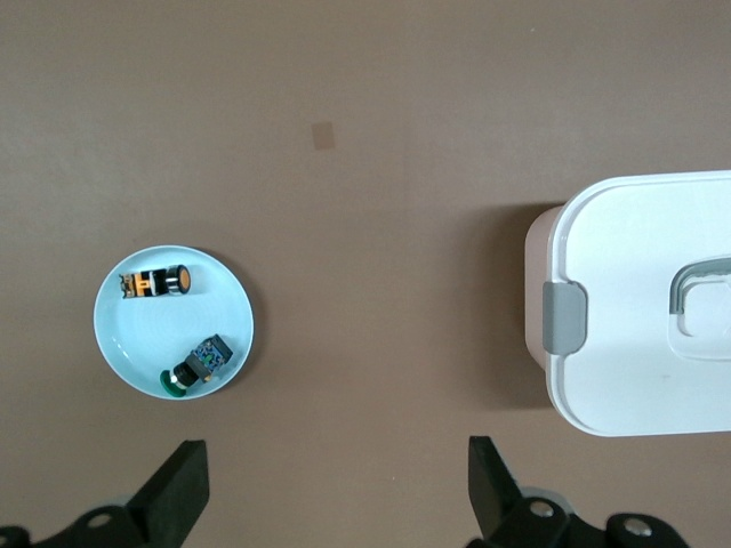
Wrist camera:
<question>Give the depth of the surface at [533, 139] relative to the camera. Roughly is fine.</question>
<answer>51 cm</answer>
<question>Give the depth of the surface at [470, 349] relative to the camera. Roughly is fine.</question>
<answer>55 cm</answer>
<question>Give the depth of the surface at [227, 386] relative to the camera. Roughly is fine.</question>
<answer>55 cm</answer>
